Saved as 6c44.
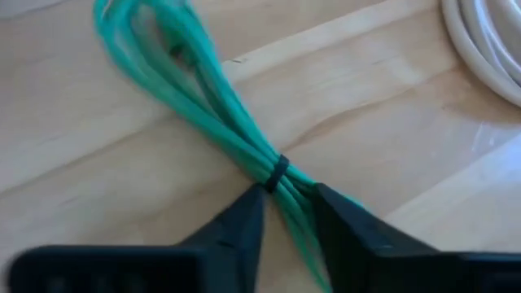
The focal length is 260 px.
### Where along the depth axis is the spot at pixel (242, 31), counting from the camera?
Roughly 0.120 m.

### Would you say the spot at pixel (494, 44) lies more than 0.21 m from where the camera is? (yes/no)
No.

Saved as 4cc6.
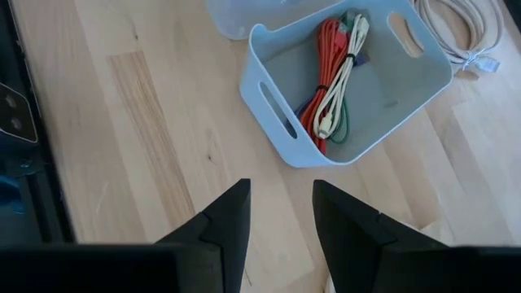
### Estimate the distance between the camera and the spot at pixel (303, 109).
Roughly 0.277 m.

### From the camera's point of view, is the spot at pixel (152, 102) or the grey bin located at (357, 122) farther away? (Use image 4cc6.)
The grey bin located at (357, 122).

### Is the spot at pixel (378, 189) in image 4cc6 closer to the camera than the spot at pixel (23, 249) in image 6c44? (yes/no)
No.

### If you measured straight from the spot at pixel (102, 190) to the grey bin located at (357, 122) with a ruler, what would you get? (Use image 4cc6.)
Roughly 0.277 m.

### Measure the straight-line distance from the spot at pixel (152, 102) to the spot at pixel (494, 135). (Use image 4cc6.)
Roughly 0.469 m.

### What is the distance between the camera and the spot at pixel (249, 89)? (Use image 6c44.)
Roughly 0.118 m.

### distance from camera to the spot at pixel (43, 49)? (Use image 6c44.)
Roughly 0.103 m.

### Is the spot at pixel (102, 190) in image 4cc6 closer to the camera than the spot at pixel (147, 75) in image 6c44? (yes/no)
No.

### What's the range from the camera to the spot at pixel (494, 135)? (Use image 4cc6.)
Roughly 0.386 m.

